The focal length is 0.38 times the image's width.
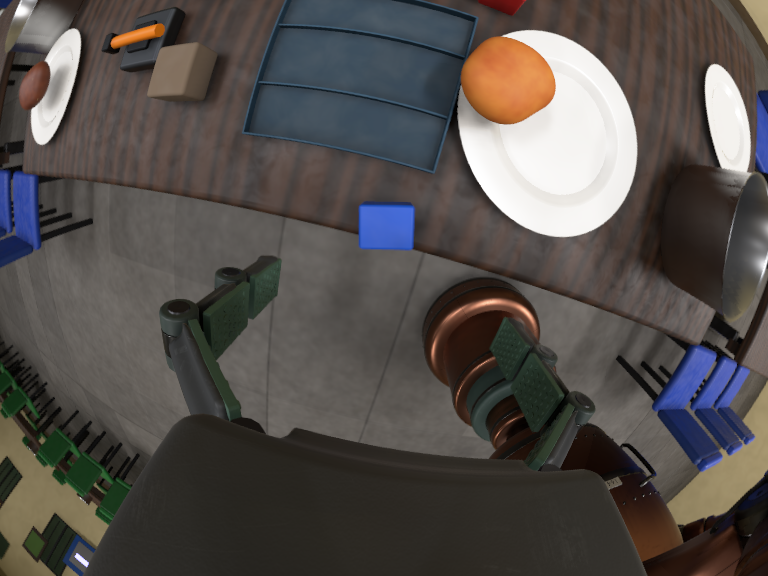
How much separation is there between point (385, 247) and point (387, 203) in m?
0.049

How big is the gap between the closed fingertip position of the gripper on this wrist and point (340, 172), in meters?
0.223

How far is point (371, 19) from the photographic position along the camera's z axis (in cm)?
24.4

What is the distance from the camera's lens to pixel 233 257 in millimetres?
1208

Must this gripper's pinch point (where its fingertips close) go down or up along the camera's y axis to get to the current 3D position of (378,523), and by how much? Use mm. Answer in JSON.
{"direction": "down", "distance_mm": 22}

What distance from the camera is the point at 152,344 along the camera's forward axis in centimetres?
143.9

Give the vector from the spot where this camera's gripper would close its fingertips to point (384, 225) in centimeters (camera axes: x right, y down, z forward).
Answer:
(-0.4, -7.8, 13.4)

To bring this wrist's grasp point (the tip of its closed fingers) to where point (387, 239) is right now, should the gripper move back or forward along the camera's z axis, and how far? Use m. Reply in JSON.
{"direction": "forward", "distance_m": 0.140}

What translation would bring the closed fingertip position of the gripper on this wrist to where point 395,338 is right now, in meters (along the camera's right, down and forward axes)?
(0.049, 0.224, 1.165)

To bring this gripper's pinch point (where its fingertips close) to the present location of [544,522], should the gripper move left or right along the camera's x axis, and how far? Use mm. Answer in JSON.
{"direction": "right", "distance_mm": 23}

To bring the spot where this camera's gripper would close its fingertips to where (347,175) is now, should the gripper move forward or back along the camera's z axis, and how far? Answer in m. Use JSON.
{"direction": "forward", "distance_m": 0.157}

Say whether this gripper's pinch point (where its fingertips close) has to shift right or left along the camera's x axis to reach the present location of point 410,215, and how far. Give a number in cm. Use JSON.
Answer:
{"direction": "right", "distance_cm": 2.3}

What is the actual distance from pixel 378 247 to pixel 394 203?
0.172 feet

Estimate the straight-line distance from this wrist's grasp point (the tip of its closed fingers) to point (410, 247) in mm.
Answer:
155

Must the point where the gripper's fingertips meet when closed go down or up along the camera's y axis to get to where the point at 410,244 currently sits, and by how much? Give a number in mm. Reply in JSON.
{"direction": "up", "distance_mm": 58}

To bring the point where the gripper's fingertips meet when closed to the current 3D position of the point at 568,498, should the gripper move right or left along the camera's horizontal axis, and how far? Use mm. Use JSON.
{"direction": "right", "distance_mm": 31}

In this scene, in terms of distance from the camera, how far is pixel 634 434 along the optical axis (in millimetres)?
1707

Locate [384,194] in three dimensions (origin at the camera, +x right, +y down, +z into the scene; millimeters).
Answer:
(1, -112, 334)

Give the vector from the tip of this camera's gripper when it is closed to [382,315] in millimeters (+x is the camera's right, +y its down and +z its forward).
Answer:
(-12, 112, 1122)

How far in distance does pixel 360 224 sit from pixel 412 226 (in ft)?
0.183
